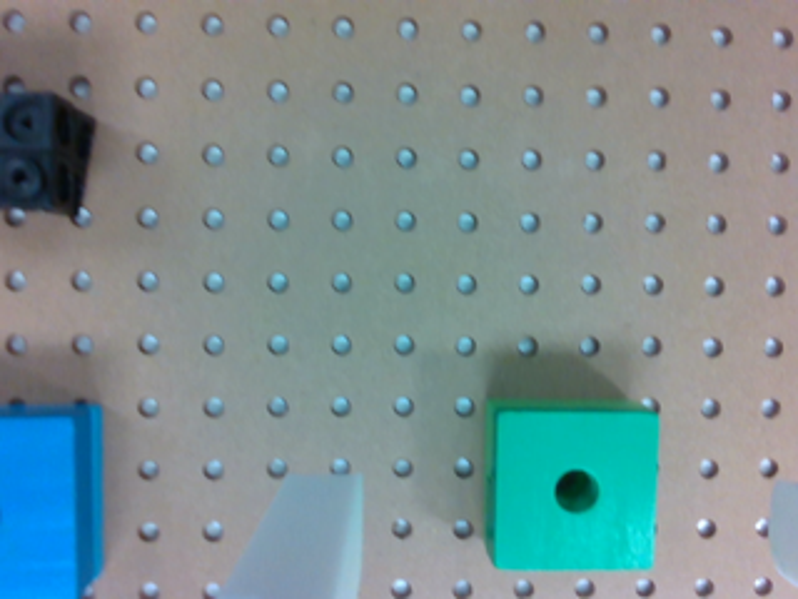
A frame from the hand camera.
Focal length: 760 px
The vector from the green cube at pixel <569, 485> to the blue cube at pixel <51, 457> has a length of 0.196 meters.
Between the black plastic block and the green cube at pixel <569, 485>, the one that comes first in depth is the black plastic block.
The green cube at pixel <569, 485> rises 0.032 meters from the tabletop.
